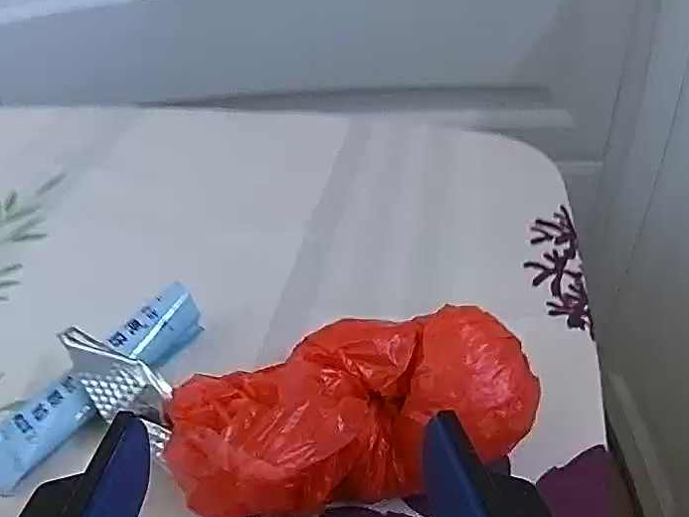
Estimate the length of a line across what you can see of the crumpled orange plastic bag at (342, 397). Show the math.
Actual span ≈ 4.4 cm
Opposite edges: (316, 331), (382, 499)
Apparent span = √((382 − 316)² + (499 − 331)²) = 180 px
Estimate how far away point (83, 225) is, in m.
0.26
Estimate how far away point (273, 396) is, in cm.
13.1
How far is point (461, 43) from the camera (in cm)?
55.8
